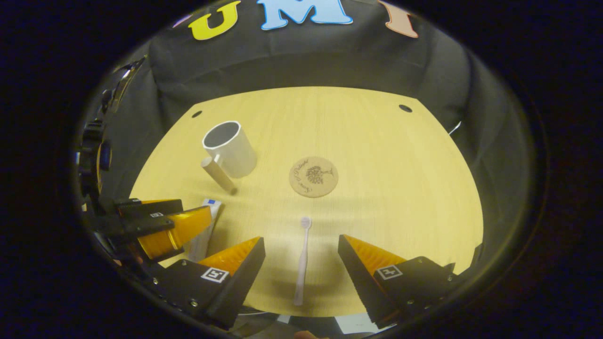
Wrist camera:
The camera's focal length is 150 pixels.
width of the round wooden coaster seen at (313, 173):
8.8 cm.
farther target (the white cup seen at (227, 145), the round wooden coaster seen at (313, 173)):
The round wooden coaster.
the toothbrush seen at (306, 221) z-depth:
22.3 cm.
